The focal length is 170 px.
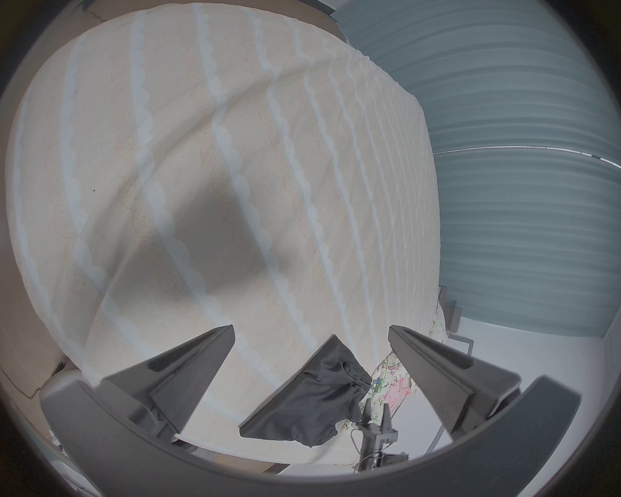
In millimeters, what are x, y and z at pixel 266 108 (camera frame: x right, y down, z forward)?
(-48, -158, 152)

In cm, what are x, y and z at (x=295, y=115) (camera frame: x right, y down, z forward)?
(-1.8, -16.7, 17.8)

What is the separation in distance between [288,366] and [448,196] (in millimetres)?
1549

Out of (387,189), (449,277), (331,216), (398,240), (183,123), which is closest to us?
(183,123)

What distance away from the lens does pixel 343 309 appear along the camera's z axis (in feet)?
0.904

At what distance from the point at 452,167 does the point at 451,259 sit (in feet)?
2.732

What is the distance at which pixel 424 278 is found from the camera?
0.708 m

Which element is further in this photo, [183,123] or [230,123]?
[230,123]

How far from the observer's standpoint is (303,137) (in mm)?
190

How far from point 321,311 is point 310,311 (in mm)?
23

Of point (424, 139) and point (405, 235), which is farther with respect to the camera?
point (424, 139)

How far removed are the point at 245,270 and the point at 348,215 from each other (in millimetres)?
176

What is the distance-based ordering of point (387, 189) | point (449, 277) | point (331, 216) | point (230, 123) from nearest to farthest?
point (230, 123), point (331, 216), point (387, 189), point (449, 277)

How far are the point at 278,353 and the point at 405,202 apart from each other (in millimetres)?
480

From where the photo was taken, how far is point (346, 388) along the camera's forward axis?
0.968 ft

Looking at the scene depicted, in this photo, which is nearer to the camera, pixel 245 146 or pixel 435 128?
pixel 245 146

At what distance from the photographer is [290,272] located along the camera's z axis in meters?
0.197

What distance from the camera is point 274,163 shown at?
16.9cm

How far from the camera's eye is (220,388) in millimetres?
143

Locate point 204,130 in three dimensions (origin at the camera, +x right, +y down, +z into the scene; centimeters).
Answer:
(-9.4, -10.7, 11.6)

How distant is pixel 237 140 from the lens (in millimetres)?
139

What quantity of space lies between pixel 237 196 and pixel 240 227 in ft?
0.097

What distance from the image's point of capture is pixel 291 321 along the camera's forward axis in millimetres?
205
